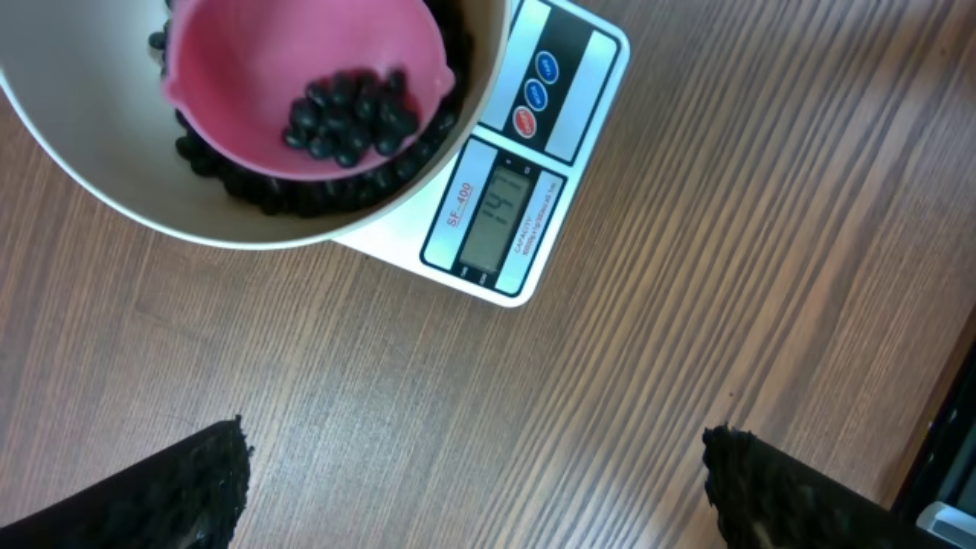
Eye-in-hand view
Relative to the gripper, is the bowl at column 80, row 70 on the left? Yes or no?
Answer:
Yes
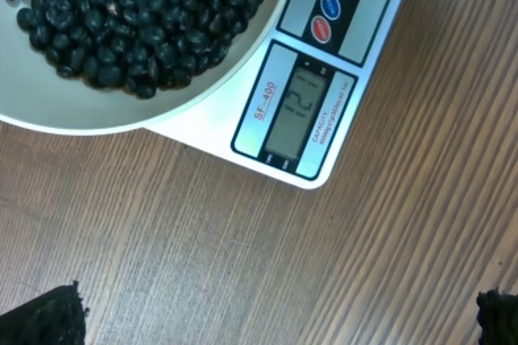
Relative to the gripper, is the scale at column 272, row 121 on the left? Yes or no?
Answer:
Yes
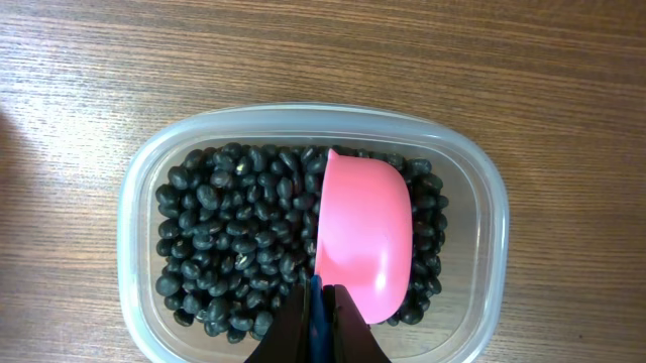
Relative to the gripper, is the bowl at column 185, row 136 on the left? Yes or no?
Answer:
Yes
